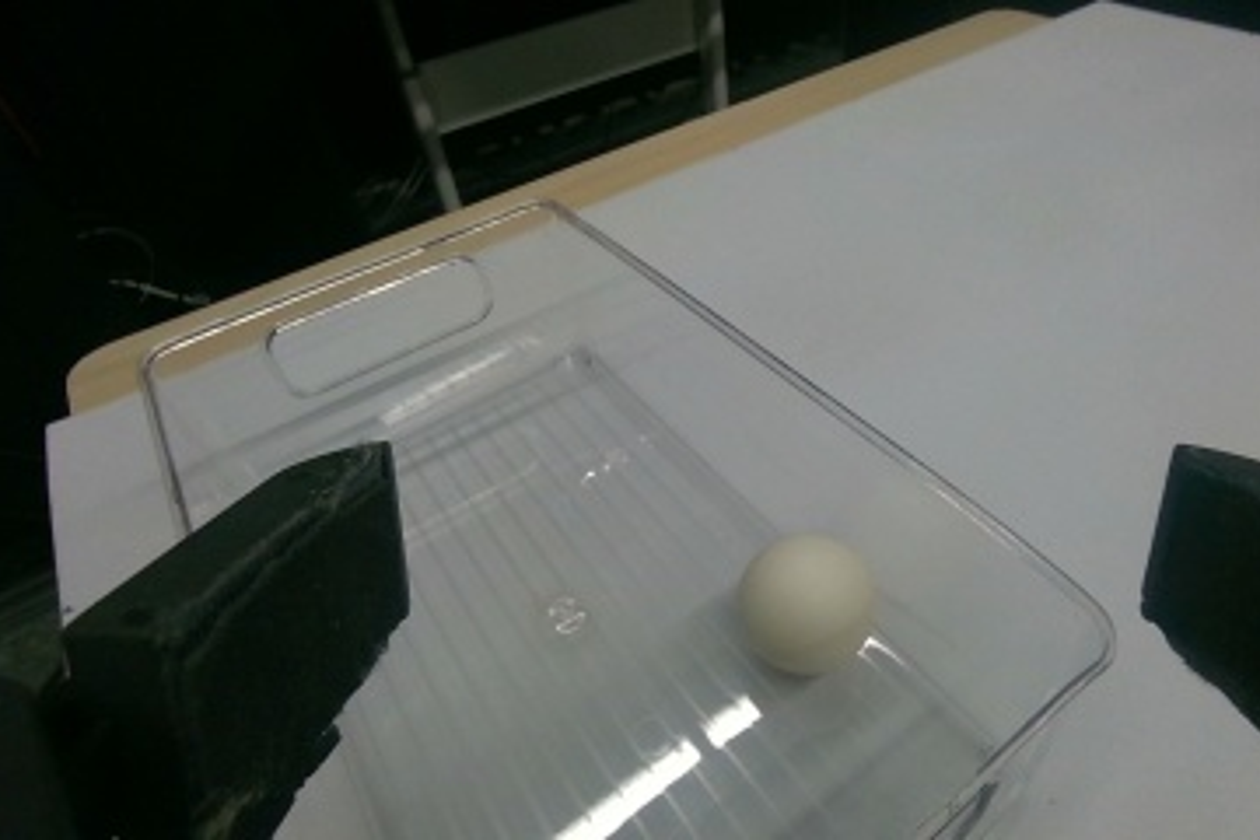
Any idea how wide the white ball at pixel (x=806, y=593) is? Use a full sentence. A grasp on the white ball at pixel (x=806, y=593) requires a jaw opening of about 39 millimeters.
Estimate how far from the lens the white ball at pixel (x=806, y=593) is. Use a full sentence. Seen from the camera, the white ball at pixel (x=806, y=593) lies at a depth of 220 millimeters.
